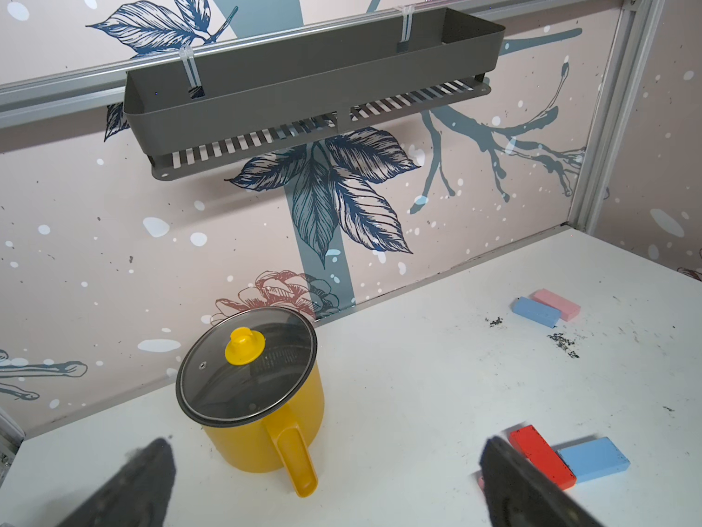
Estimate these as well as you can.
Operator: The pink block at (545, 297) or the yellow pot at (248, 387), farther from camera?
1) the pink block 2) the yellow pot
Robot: 1)
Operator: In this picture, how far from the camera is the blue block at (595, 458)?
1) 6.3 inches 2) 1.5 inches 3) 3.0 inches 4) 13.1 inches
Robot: 4)
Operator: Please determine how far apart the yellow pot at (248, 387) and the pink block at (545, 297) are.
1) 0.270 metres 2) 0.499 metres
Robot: 2)
